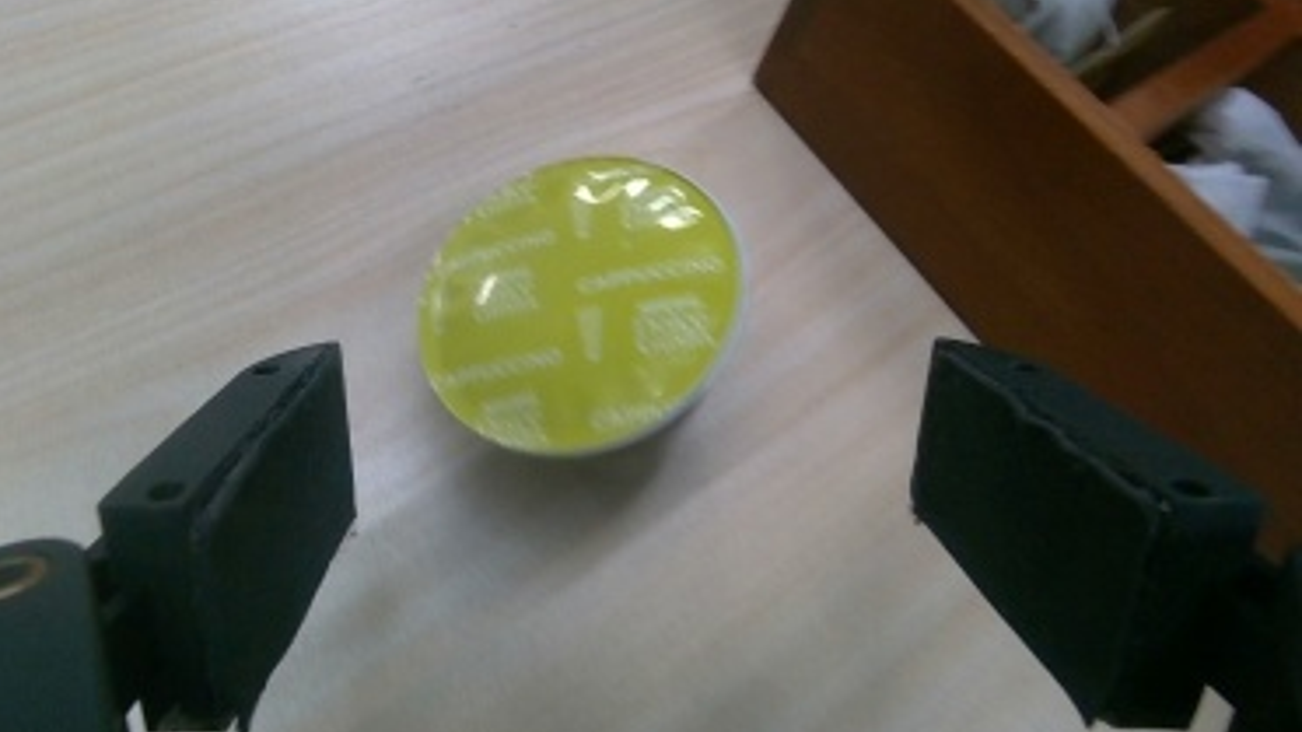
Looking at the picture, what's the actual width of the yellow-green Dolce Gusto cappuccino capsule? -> To grasp the yellow-green Dolce Gusto cappuccino capsule, the gripper must open about 2.1 inches.
